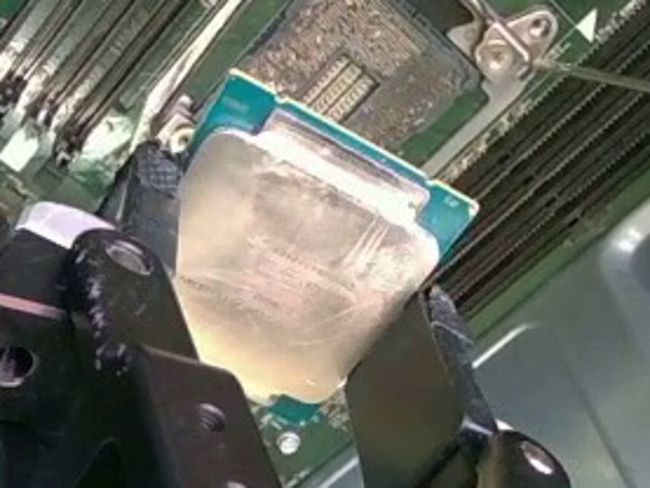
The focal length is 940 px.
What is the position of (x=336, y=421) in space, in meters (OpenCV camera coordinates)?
(0.004, 0.060, 0.312)

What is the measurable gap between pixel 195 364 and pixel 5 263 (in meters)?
0.030

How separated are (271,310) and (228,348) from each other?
0.010m

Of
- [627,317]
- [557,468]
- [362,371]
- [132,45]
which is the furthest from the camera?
[627,317]

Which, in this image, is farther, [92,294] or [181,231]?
[181,231]

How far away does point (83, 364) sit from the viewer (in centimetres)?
9.7

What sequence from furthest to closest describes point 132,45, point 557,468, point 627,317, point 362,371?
1. point 627,317
2. point 132,45
3. point 362,371
4. point 557,468

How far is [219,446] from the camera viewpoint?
82mm

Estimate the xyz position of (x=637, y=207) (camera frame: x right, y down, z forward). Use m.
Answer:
(0.090, -0.010, 0.283)

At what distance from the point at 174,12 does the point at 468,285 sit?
0.390ft

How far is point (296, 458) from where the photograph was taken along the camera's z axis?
1.044 feet

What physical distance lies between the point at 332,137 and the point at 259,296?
28 millimetres

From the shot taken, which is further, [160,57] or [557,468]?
[160,57]

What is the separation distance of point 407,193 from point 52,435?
67 mm

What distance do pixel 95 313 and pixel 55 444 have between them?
0.049 feet

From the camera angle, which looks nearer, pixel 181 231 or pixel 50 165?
pixel 181 231

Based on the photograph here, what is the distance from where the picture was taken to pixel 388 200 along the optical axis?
14.4 centimetres

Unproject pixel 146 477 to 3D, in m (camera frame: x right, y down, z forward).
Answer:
(-0.015, 0.020, 0.077)

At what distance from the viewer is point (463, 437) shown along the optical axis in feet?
0.413

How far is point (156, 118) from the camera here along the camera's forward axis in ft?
0.825

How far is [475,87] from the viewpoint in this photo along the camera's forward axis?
0.258m

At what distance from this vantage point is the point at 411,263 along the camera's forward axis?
149 mm

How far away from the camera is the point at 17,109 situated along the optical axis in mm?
247
